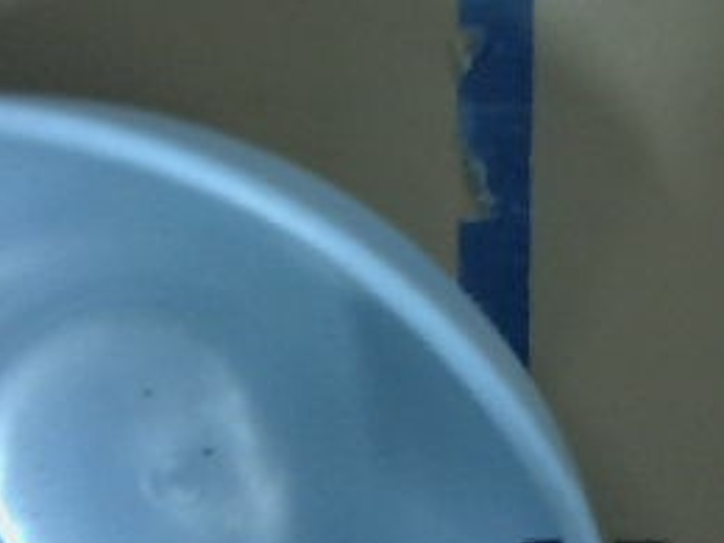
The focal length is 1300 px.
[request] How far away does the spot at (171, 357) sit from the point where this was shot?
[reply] That's 7.4 in.
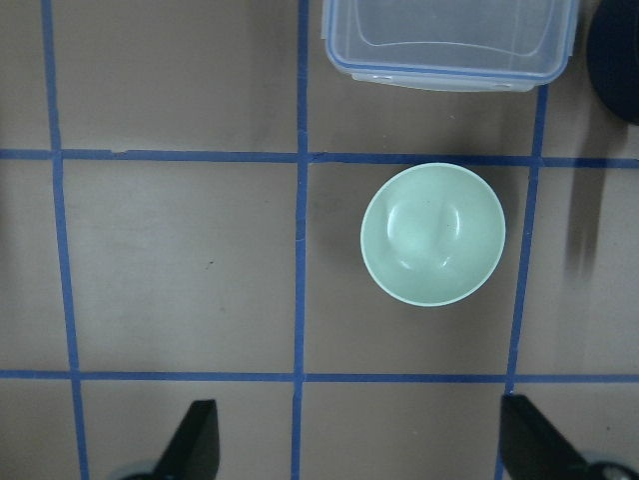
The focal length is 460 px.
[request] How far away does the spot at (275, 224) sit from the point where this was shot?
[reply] That's 18.7 in.
